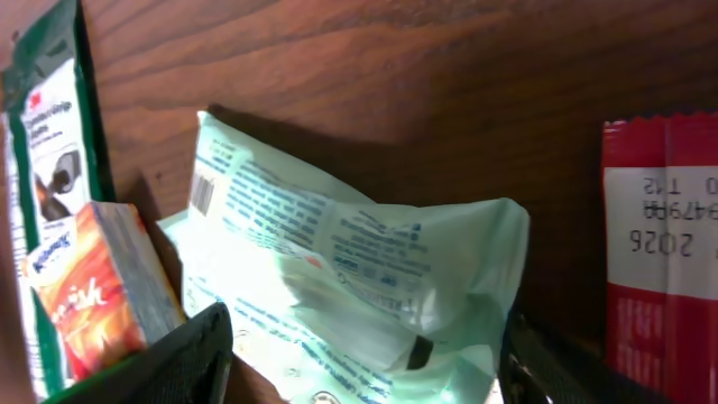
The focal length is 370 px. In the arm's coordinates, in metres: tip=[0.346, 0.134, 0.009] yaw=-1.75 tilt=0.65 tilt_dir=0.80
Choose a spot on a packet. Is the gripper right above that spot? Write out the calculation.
Packet: at (338, 258)
Spot straight below the gripper: (367, 324)
Offset right in the picture ≈ -0.010 m
Offset up in the picture ≈ 0.017 m
Picture right, in the arm's axes = (cos(yaw), sin(yaw)) = (cos(-1.75), sin(-1.75)) = (-0.178, -0.984)
Picture up, in the arm's axes = (-sin(yaw), cos(yaw)) = (0.984, -0.178)
Move = offset right × picture right + offset up × picture up = -0.010 × (-0.178, -0.984) + 0.017 × (0.984, -0.178) = (0.019, 0.007) m
Target = tip + move = (0.346, 0.134) + (0.019, 0.007) = (0.365, 0.141) m
Length of the move = √(0.019² + 0.007²) = 0.02025 m
Lined up (within 0.02 m)? 0.02025 ≥ 0.02, so no
